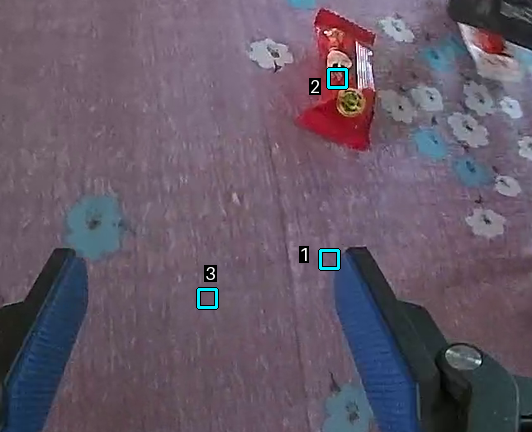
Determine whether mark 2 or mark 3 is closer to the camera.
mark 3
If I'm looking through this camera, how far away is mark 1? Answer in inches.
7.6
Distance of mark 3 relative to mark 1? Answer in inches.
2.0
